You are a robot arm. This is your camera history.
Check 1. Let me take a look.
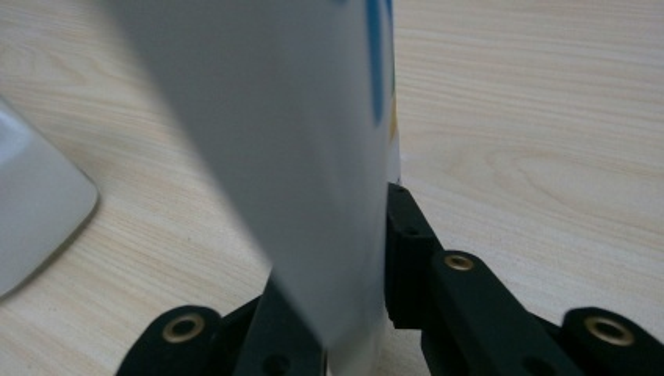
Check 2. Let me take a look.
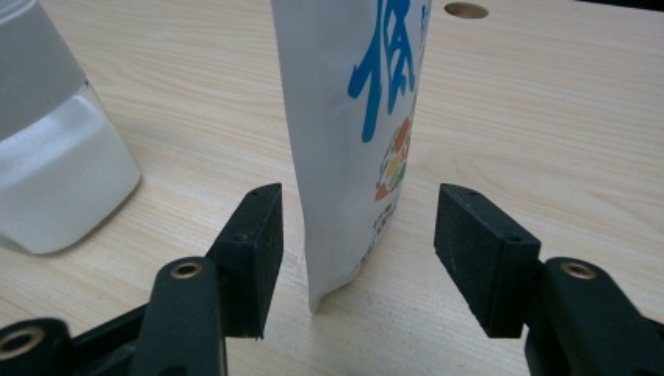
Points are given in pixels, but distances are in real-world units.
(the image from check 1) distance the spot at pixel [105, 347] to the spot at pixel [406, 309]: 12.0 cm
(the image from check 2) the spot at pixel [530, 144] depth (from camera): 23.4 cm
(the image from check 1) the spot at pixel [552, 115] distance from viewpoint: 18.2 cm
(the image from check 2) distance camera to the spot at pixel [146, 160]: 21.9 cm
